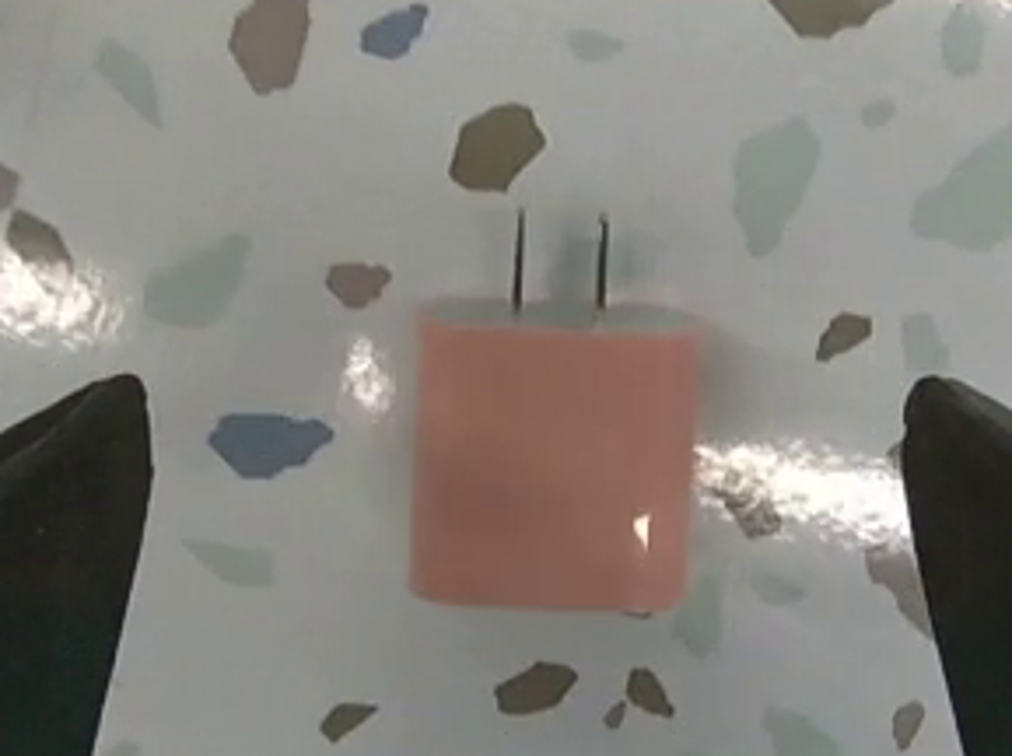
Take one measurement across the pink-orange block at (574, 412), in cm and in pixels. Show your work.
True size ≈ 4.1 cm
Endpoints: (418, 407), (698, 417)
Apparent size = √((698 − 418)² + (417 − 407)²) = 280 px
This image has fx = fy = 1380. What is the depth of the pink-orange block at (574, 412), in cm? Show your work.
Depth = focal length × true size / apparent size = 1380 × 4.1 / 280 = 20.2 cm
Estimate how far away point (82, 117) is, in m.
0.22
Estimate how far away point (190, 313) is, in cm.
22.4
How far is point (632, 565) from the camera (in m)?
0.20
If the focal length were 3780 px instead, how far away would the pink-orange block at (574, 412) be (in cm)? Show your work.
Depth = focal length × true size / apparent size = 3780 × 4.1 / 280 = 55.3 cm
